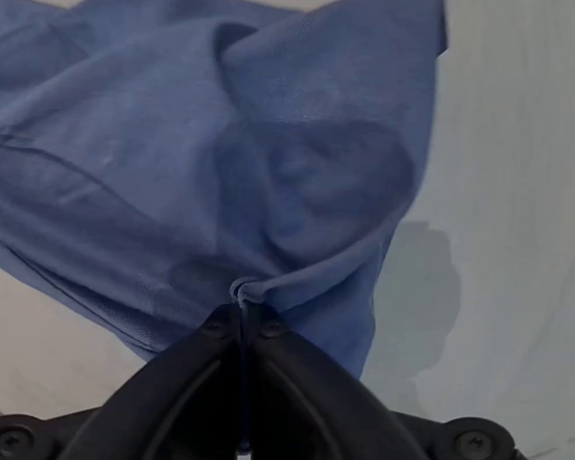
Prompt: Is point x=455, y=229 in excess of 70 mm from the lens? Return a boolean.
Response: true

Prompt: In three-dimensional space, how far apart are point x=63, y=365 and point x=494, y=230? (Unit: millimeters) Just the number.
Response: 230

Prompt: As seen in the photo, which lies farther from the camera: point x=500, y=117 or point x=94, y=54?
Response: point x=500, y=117

